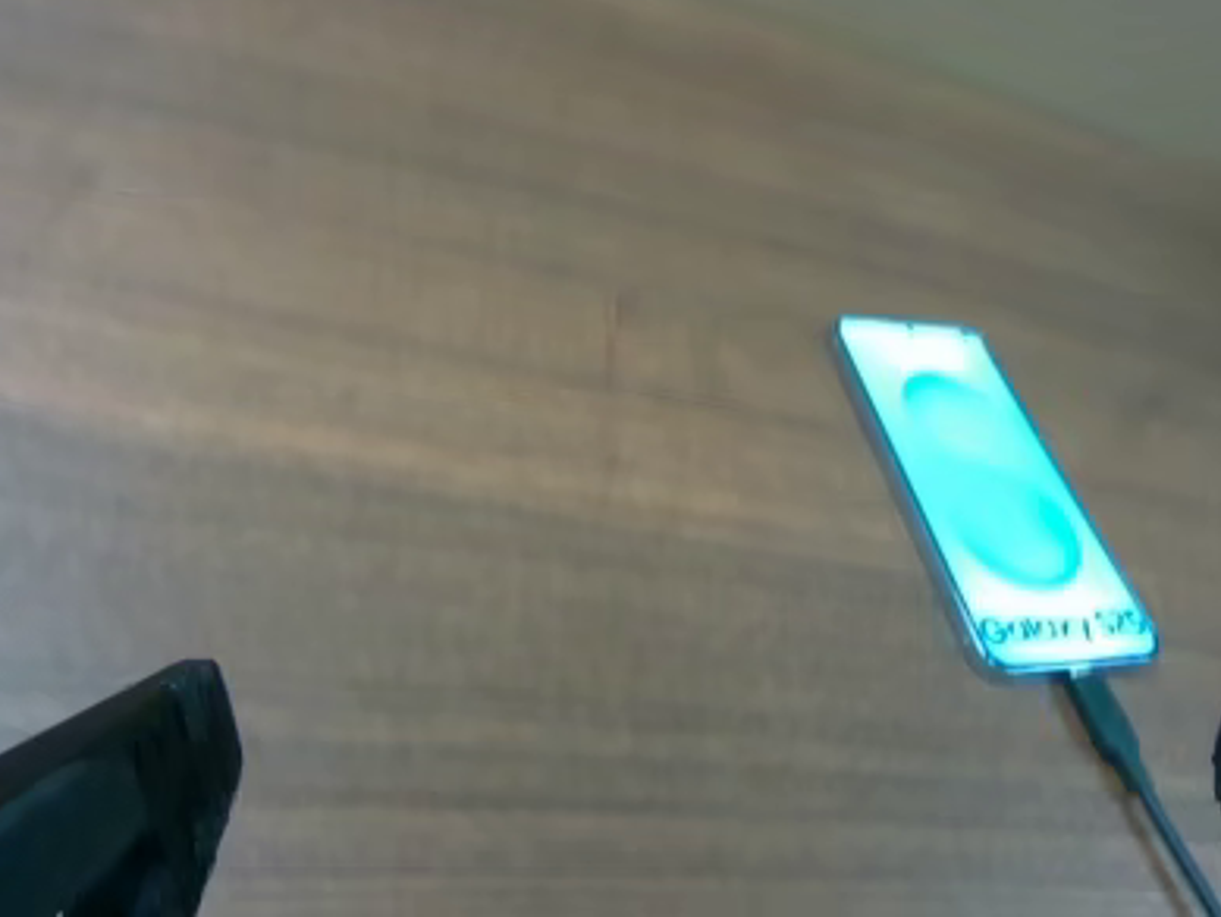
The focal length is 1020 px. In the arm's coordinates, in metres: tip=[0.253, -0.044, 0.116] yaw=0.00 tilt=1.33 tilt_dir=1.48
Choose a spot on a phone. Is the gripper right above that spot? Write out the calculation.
Phone: pixel (1046, 613)
Where the gripper would land: below the image
Gap right in the image ≈ 0.150 m
Gap up in the image ≈ 0.133 m
Image right, in the arm's axes = (cos(yaw), sin(yaw)) = (cos(0.00), sin(0.00)) = (1.000, 0.000)
Image up, in the arm's axes = (-sin(yaw), cos(yaw)) = (0.000, 1.000)
Move = gap right × image right + gap up × image up = 0.150 × (1.000, 0.000) + 0.133 × (0.000, 1.000) = (0.150, 0.133) m
New position = tip + move = (0.253, -0.044) + (0.150, 0.133) = (0.403, 0.089) m
Length of the move = √(0.150² + 0.133²) = 0.200 m
Lined up (within 0.02 m)? 0.200 ≥ 0.02, so no
